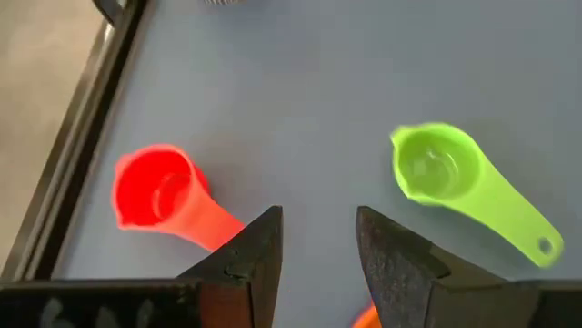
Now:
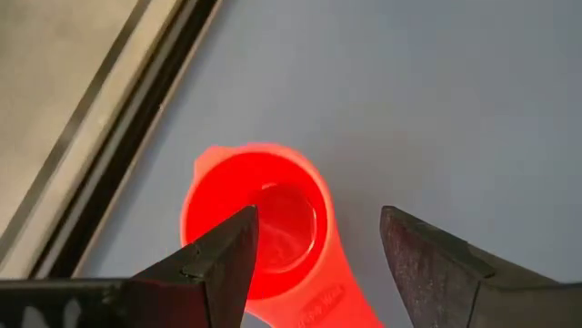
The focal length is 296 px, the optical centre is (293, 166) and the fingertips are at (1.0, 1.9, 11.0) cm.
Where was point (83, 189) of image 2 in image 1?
[53, 208]
